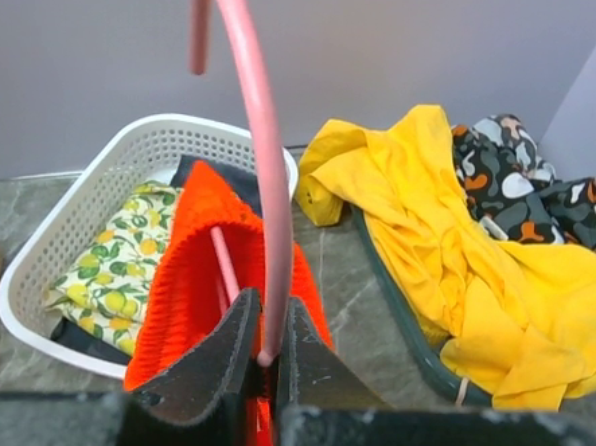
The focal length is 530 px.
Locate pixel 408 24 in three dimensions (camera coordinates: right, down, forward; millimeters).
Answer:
(139, -250, 671)

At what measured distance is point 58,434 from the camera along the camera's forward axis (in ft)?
0.11

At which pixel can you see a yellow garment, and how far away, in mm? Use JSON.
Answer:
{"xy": [489, 282], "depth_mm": 542}

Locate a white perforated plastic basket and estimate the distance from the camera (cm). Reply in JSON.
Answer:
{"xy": [51, 235], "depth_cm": 57.8}

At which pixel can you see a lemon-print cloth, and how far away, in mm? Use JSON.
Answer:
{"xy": [117, 273], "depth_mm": 589}

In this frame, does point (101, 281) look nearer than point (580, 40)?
Yes

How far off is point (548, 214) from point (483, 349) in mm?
210

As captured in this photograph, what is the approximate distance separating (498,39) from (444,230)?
0.31m

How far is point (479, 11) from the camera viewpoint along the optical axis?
674mm

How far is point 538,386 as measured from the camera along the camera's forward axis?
459 mm

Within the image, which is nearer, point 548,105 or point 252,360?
point 252,360

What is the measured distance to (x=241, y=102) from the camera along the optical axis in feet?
2.35

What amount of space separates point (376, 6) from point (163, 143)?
322 mm

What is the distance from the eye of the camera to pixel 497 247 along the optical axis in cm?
59.0

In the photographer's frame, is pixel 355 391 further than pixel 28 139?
No

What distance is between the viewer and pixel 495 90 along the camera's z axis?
784mm

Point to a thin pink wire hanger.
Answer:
(253, 93)

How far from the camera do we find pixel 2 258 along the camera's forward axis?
0.63 metres

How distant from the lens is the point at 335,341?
23.90 inches

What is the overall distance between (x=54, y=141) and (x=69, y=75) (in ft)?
0.36

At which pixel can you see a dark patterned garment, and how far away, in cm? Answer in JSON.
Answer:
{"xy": [536, 194], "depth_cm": 60.7}

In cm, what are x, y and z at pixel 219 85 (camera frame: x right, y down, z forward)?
(-10.1, -17.8, 69.1)
